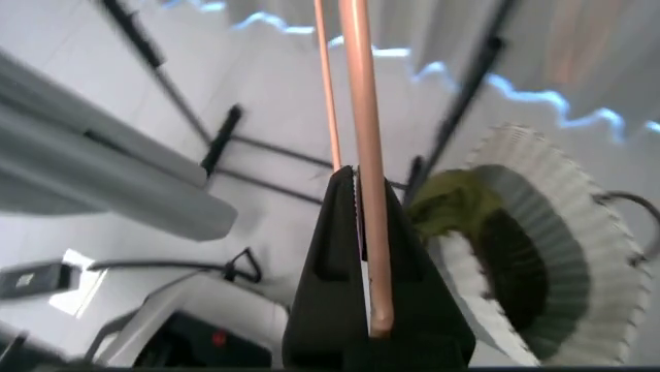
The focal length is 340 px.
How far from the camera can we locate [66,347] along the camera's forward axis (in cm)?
99.1

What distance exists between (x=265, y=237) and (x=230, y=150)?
0.37m

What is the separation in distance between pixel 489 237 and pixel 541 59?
650 millimetres

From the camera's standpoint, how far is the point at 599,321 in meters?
0.65

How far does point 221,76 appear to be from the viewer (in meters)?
1.39

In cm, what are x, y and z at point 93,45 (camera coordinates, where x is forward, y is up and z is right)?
(149.1, 63.7, -106.5)

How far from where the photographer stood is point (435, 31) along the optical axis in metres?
1.17

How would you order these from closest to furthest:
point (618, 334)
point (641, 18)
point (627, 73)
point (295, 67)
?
point (618, 334) → point (641, 18) → point (627, 73) → point (295, 67)

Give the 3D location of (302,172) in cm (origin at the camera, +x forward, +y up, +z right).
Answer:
(120.7, 5.2, -9.0)

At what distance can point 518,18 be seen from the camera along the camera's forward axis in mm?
1045

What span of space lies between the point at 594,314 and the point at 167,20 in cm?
186.2

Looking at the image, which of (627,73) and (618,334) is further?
(627,73)

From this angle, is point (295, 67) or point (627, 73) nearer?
point (627, 73)

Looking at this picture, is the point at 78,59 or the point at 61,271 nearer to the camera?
the point at 61,271

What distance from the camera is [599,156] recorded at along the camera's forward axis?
3.837ft

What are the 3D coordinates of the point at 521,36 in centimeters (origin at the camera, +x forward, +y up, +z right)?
(109.5, 49.8, 64.5)

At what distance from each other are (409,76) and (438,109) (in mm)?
183

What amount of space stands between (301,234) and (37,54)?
1496mm

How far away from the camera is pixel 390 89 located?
1.32 metres

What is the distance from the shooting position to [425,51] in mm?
1236

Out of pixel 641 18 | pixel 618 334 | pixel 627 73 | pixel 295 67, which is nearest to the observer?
pixel 618 334

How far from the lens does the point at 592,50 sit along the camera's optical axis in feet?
3.44

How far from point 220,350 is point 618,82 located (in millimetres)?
1426
